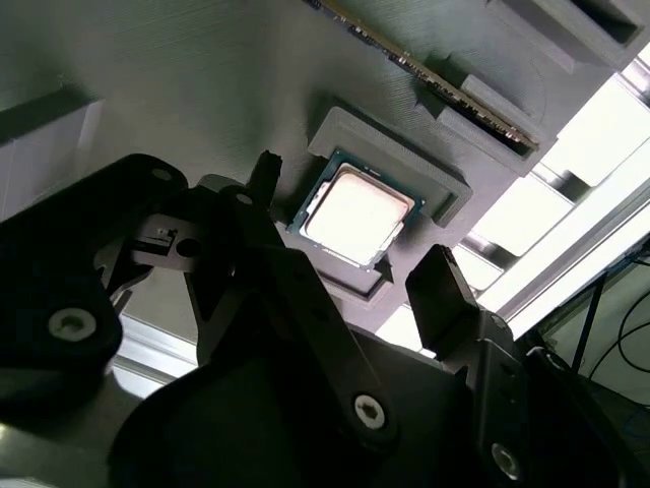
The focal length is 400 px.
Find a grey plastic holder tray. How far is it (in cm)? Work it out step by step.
Location: (346, 131)
Opposite edges: (318, 123), (463, 205)
Apparent size = √((463 − 318)² + (205 − 123)²) = 167 px
Real size ≈ 5.9 cm
Distance from the camera = focal length × real size / apparent size = 400 × 5.9 / 167 = 14.1 cm
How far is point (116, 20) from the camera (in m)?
0.123
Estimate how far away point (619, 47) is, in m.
0.103
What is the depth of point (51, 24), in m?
0.124
